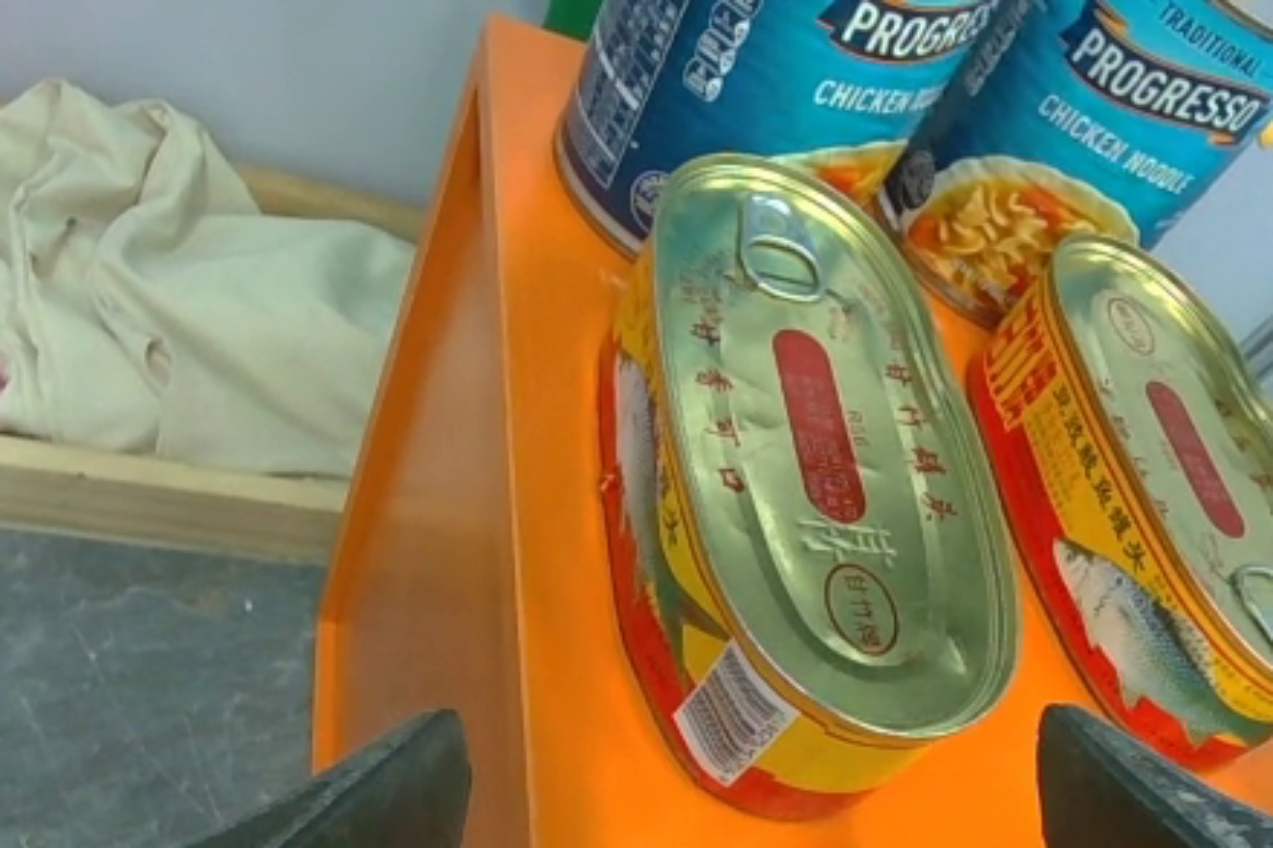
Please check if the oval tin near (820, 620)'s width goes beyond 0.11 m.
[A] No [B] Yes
[A] No
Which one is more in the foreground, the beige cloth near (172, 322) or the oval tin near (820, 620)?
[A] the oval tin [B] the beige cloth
[A] the oval tin
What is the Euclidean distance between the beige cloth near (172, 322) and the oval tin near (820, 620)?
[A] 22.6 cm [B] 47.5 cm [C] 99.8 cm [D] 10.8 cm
[B] 47.5 cm
